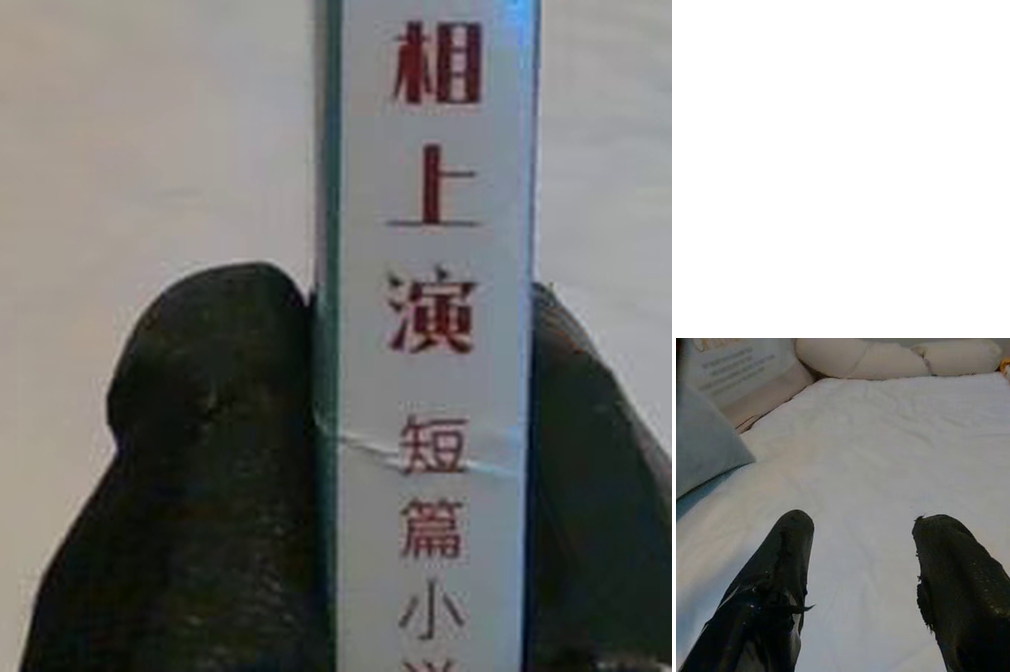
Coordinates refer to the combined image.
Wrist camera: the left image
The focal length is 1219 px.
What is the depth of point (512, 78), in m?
0.063
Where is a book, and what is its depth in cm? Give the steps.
Position in the image: (426, 239)
Endpoints: (319, 234), (533, 234)
Apparent size = 533 - 319 = 214 px
Physical size ≈ 1.1 cm
Depth = focal length × physical size / apparent size = 1219 × 1.1 / 214 = 6.3 cm
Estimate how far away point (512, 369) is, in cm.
6.2
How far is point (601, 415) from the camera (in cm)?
7.5
